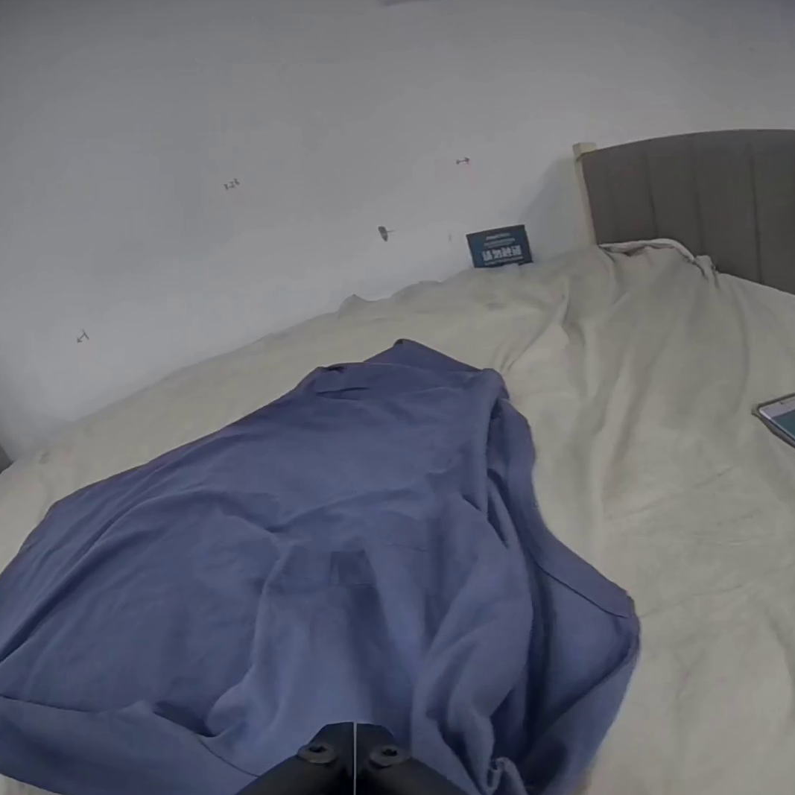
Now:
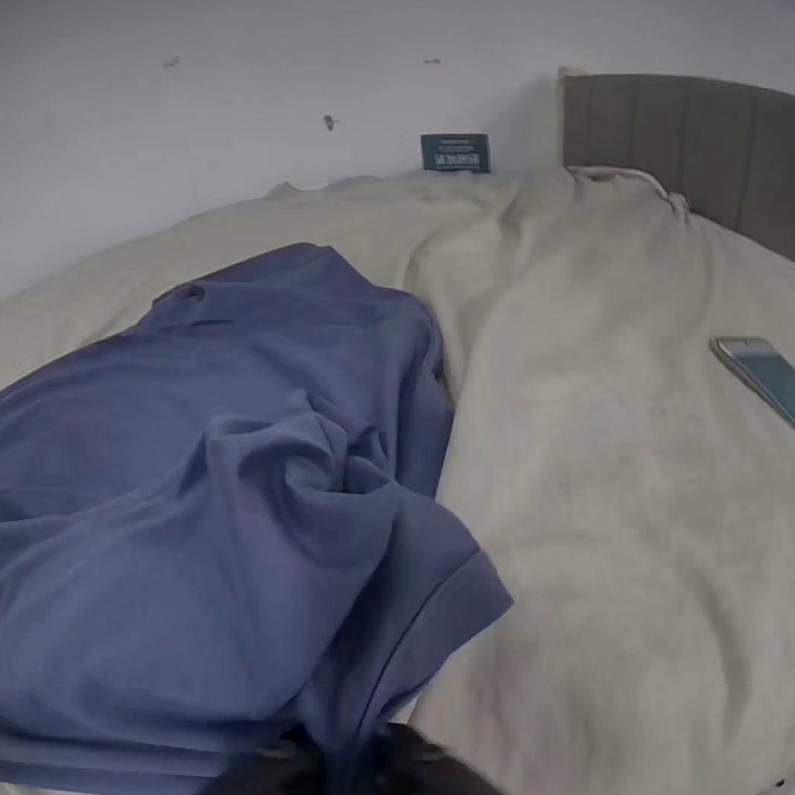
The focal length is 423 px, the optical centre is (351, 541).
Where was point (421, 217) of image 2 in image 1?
[494, 328]
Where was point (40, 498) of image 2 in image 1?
[226, 599]
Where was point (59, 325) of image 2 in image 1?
[181, 442]
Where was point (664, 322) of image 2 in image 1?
[714, 401]
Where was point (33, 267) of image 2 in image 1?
[125, 381]
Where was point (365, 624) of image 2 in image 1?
[540, 673]
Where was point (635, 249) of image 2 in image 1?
[680, 330]
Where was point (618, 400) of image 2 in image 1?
[688, 482]
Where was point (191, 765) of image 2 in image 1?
hidden
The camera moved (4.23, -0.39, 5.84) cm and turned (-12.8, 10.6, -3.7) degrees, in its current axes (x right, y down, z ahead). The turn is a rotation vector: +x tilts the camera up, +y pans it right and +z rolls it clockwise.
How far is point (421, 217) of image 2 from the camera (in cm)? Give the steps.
Match in image 1: (494, 328)
Lens distortion: too large to triangulate
Depth by eye ~ 40.0 cm
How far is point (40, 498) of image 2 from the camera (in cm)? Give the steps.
Match in image 1: (226, 599)
Lens distortion: too large to triangulate
Depth by eye ~ 19.8 cm
